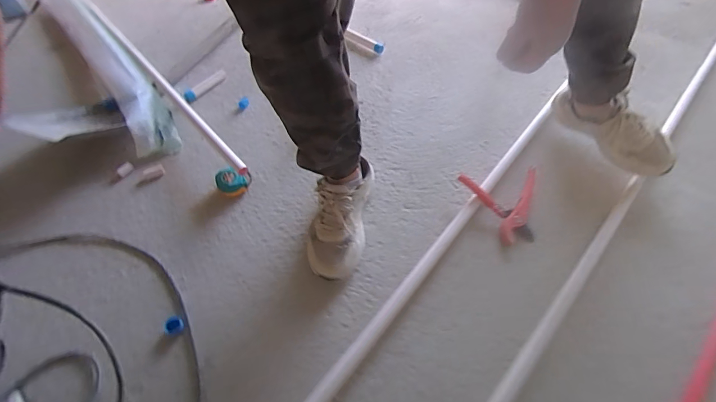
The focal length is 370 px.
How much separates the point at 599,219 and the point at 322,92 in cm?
65.5

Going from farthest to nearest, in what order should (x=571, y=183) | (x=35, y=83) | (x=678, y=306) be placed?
1. (x=35, y=83)
2. (x=571, y=183)
3. (x=678, y=306)

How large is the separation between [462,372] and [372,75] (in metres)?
0.833

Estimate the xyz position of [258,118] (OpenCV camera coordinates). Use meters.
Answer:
(-0.271, -0.225, 1.004)

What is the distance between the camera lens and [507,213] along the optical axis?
2.650 feet

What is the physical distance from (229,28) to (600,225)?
46.38 inches

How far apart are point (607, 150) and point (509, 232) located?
1.062ft

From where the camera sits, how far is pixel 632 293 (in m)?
0.729

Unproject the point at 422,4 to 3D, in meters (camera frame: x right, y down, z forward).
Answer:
(0.240, -0.726, 1.368)

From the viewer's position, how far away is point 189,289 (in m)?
0.713

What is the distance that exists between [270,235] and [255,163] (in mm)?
209

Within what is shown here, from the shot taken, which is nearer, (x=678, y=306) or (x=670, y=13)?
(x=678, y=306)

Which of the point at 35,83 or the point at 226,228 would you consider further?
the point at 35,83

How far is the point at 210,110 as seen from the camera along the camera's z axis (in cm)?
100.6

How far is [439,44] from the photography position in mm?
1235

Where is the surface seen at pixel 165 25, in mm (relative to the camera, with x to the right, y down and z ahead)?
(-670, -611, 1287)

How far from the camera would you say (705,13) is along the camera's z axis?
1.304 m

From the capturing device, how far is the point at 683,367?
648 mm

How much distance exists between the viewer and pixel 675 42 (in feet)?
4.097

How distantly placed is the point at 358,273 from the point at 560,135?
2.169 ft

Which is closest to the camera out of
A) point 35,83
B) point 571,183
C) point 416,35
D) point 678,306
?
point 678,306

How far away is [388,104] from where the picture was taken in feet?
3.440
